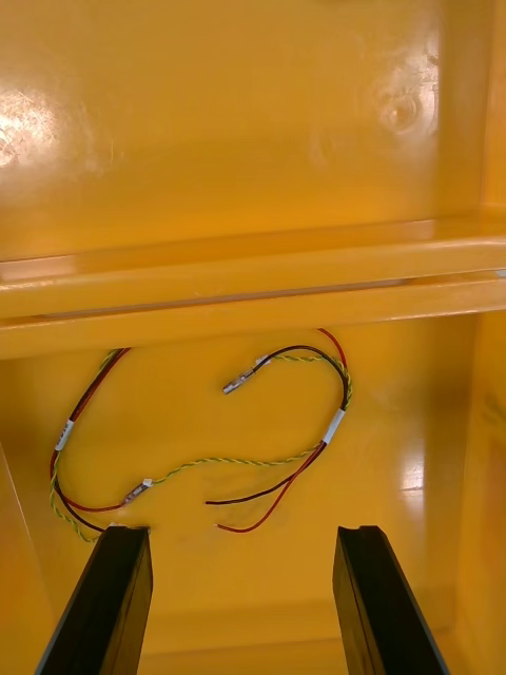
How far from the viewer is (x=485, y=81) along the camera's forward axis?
0.214 m

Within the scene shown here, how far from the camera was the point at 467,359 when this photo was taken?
0.258m

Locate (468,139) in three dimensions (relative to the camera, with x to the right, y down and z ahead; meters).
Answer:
(0.121, -0.106, 0.222)

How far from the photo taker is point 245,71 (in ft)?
0.683

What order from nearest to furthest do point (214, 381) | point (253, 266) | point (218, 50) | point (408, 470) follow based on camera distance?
point (253, 266) → point (218, 50) → point (214, 381) → point (408, 470)

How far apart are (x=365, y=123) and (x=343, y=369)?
138mm

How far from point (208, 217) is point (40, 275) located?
92mm

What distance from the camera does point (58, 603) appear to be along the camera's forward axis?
0.994ft

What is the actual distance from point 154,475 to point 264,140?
0.213 metres

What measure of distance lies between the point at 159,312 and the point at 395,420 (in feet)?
0.573

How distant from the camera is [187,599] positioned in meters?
0.304

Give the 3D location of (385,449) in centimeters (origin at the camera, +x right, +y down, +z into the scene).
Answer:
(9.3, 7.4, 27.4)

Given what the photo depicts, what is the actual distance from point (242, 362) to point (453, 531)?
20.1 cm

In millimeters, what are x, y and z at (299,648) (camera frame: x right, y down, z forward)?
(43, 240, 318)

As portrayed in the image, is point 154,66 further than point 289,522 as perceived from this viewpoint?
No

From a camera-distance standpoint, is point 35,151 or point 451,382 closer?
point 35,151

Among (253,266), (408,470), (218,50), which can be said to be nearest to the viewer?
(253,266)

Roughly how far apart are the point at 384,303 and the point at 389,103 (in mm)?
115

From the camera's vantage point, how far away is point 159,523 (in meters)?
0.284

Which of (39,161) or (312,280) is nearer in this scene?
(312,280)

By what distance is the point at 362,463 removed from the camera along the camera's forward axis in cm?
27.6

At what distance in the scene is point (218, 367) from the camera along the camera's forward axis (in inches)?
9.94

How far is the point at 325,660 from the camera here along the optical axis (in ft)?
1.018
